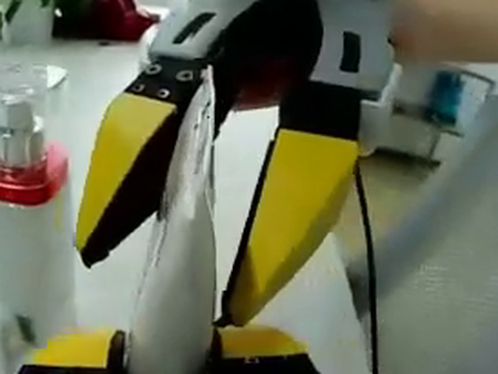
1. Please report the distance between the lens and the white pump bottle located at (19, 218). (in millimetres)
134 mm.
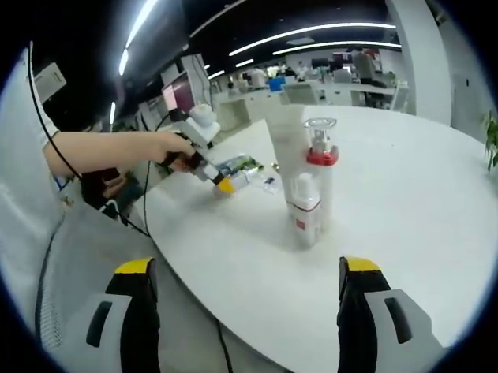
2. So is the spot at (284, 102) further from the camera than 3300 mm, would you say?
No.
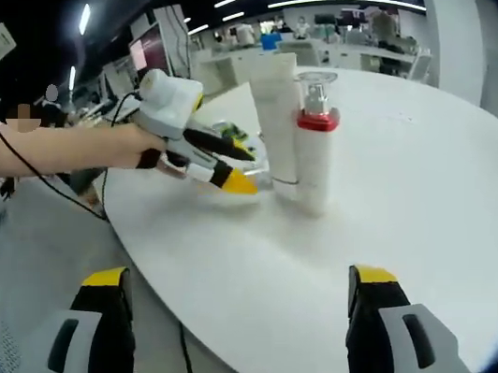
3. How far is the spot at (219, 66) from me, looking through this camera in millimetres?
2943 mm.
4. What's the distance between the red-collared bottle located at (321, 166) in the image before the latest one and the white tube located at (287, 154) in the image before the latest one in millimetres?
54 mm.
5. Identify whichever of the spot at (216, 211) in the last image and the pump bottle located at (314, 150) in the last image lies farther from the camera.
The spot at (216, 211) in the last image.
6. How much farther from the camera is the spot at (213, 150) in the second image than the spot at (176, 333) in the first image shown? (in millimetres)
620 mm.
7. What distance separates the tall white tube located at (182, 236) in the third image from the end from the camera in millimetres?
79 mm.
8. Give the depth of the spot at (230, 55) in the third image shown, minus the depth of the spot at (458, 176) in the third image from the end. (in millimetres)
2411 mm.
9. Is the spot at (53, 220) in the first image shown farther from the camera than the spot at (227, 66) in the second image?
No.
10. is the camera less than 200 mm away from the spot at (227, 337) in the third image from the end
Yes.
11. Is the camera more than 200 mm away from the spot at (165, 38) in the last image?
Yes.
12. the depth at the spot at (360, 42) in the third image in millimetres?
2587 mm.
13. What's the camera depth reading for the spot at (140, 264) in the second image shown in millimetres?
84 mm.
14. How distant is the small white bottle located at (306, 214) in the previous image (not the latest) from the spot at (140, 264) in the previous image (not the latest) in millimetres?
173 mm.
